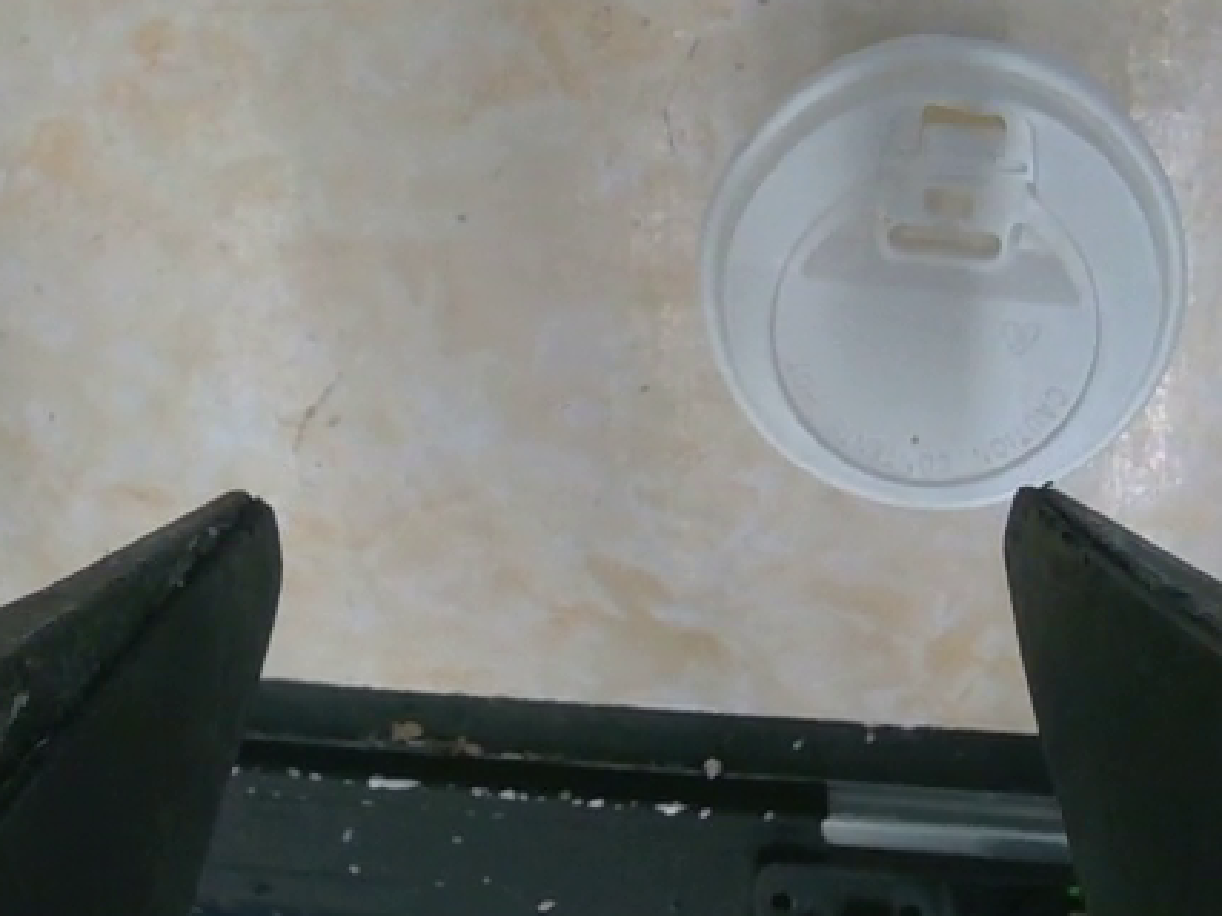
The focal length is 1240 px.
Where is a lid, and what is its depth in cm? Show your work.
Location: (945, 250)
Endpoints: (783, 449), (1107, 101)
Size in pixels = sqrt((1107 - 783)^2 + (449 - 101)^2) = 475 px
Physical size: about 8.6 cm
Depth = focal length * physical size / size in pixels = 1240 * 8.6 / 475 = 22.5 cm
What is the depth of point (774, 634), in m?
0.378
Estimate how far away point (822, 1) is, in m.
0.326
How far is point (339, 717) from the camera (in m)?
0.418
